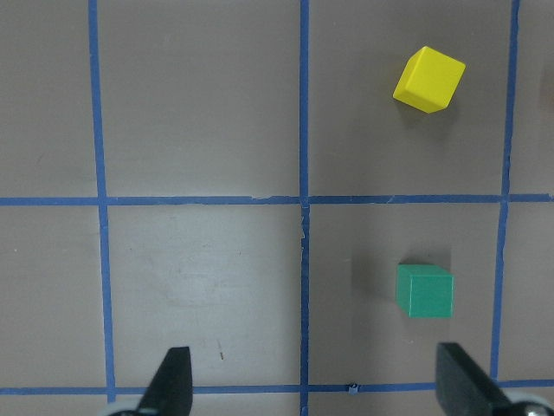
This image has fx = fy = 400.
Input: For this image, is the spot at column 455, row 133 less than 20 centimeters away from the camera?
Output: Nope.
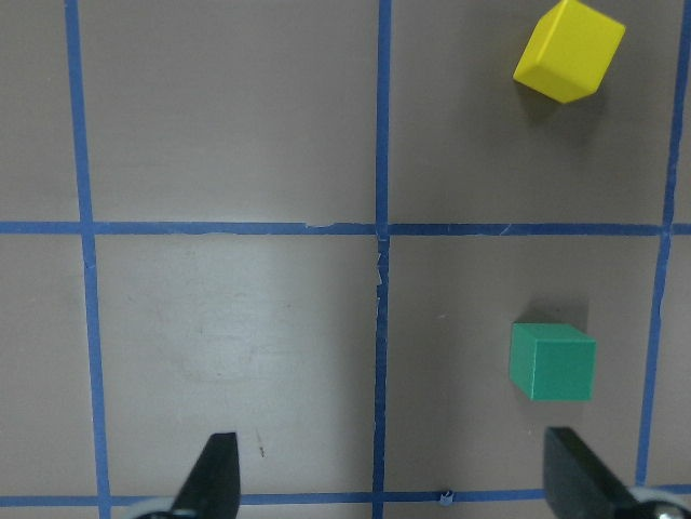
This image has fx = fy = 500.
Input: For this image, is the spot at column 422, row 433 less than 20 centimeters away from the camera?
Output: Nope.
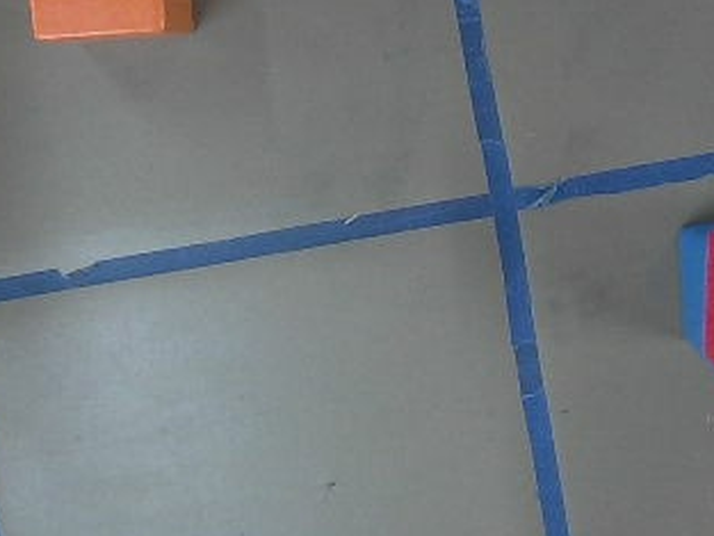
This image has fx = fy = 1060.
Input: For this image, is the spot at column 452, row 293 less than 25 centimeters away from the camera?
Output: Nope.
